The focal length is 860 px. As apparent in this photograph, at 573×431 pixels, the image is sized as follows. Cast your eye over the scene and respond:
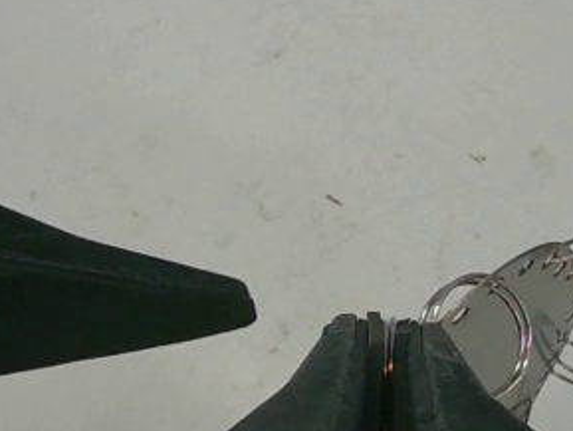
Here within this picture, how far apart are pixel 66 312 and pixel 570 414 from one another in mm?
333

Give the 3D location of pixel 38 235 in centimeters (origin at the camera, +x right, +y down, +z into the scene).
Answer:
(-4.5, 0.4, 16.6)

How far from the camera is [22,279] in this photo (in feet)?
0.536

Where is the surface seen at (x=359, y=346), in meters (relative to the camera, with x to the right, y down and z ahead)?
(0.011, 0.020, 0.131)

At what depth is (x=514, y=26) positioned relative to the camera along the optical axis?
57.1 centimetres

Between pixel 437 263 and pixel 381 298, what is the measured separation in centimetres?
3.9

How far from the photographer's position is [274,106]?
574 mm

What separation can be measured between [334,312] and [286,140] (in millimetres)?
126

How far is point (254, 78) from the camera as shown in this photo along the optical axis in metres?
0.589

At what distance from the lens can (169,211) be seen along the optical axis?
0.548 meters

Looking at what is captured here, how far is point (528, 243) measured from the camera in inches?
19.26

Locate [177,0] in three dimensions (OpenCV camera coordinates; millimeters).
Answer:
(-76, -155, 639)

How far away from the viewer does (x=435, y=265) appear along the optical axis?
49.3 centimetres

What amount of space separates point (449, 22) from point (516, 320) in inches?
17.30

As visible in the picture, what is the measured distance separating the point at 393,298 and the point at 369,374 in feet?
1.189

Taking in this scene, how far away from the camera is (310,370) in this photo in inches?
4.56

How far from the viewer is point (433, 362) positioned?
0.117 meters
